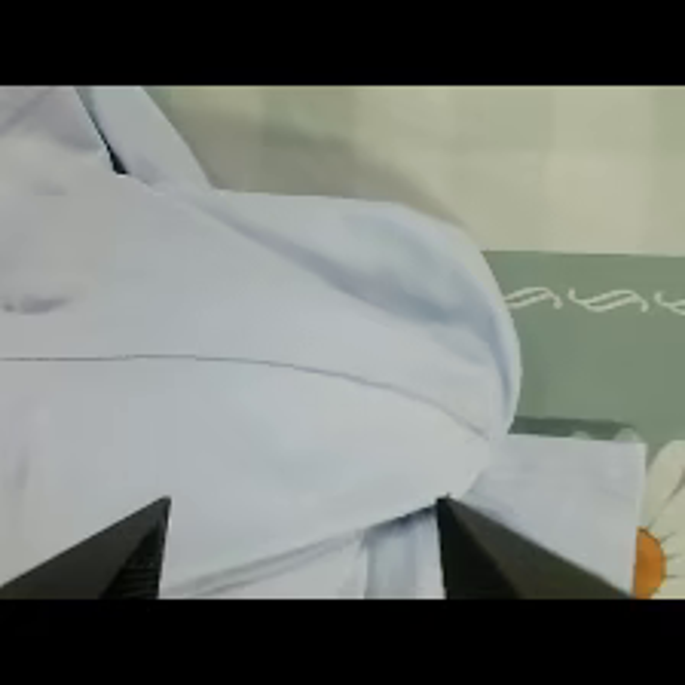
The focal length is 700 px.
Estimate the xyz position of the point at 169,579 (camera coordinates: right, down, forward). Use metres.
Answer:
(-0.059, 0.092, 0.325)

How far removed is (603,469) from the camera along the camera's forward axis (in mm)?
312

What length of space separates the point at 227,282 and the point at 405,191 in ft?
0.289

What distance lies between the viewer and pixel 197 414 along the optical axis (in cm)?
32.0

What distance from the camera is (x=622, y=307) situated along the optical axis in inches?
11.99

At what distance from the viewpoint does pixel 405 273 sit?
0.310 metres

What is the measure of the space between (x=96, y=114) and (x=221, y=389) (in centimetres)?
13.5

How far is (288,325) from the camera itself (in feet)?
1.031

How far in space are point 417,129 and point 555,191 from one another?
0.065 metres

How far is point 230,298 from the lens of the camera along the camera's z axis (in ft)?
1.033

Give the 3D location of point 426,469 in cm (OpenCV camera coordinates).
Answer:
(5.8, 4.0, 31.3)

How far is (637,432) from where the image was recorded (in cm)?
31.0

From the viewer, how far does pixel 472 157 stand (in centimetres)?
30.3

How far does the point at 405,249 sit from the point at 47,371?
0.564 ft

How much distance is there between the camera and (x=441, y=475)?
313mm

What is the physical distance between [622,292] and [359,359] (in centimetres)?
11.7

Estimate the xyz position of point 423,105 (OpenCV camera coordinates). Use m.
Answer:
(0.054, -0.119, 0.303)

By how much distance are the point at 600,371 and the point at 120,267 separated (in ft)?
0.718
